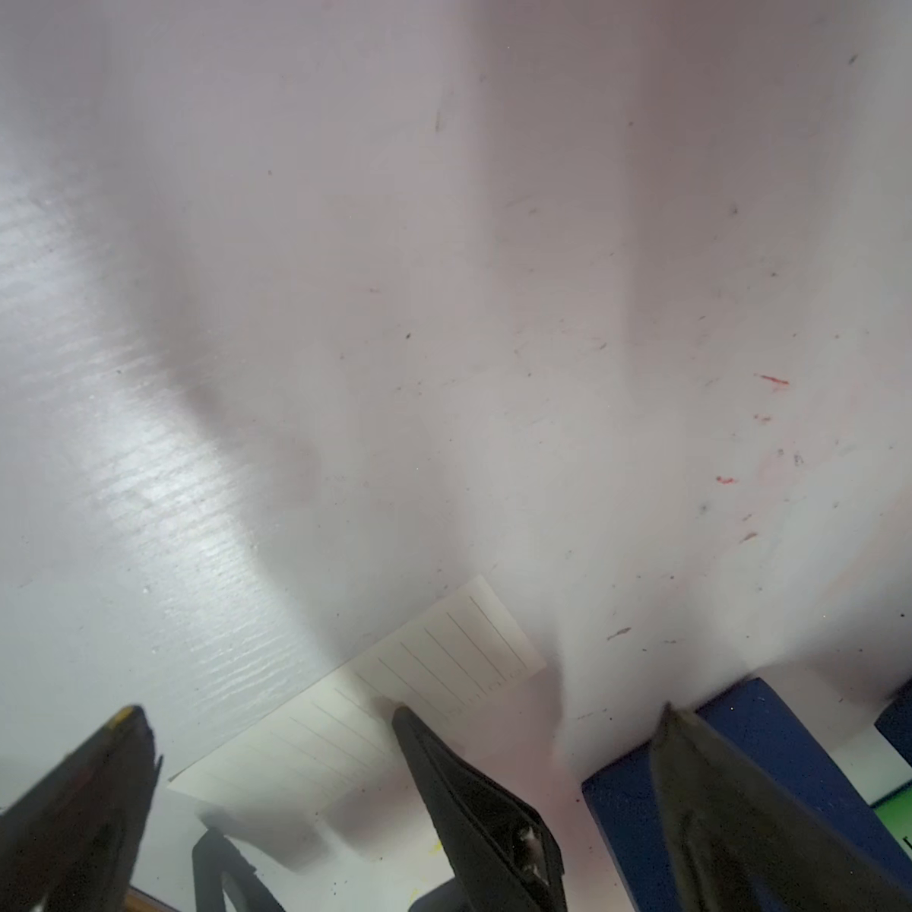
Tell me how to nudge the arm so it's aiming right at the lined white receipt located at (321, 745).
I'd say 3.0 centimeters left and 10.3 centimeters down.
How far ahead, along the approach direction, is the lined white receipt located at (321, 745) from the gripper fingers?
6.9 centimeters in the pointing direction.
